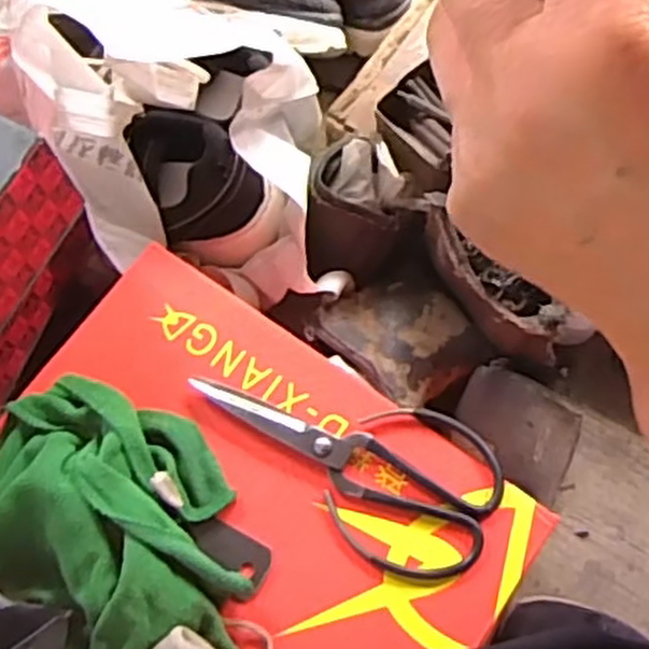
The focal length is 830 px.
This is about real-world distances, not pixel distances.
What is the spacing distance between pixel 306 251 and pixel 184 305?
0.104 metres

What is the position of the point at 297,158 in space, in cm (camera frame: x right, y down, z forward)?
(-1.9, -12.1, 60.7)

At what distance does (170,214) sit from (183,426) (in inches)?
6.91

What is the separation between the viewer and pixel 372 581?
1.584ft

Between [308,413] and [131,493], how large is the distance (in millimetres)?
118

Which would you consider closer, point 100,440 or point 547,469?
point 100,440

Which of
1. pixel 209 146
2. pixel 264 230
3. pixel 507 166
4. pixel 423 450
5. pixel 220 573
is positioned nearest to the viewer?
pixel 507 166

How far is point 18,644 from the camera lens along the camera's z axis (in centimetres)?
41.6

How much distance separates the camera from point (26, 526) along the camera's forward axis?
0.459 m

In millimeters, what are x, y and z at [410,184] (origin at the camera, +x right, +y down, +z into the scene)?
(63, -102, 603)

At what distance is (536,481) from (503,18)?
472 millimetres

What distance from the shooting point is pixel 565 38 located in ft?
0.560

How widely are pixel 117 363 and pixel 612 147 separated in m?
0.409

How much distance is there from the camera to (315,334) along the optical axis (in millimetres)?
601

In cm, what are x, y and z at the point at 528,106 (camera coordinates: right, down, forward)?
(4.4, -4.7, 17.7)

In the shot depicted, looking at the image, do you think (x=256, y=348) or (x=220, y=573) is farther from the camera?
(x=256, y=348)

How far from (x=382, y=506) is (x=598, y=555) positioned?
203 millimetres

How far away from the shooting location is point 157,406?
51.8 centimetres

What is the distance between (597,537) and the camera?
0.601m

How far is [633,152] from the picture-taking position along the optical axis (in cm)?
17.2

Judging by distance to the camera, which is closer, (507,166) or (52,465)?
(507,166)

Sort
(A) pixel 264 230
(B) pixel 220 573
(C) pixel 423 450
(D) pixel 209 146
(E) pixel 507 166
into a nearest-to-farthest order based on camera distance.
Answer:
(E) pixel 507 166, (B) pixel 220 573, (C) pixel 423 450, (D) pixel 209 146, (A) pixel 264 230

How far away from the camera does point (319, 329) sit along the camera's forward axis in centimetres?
60.2
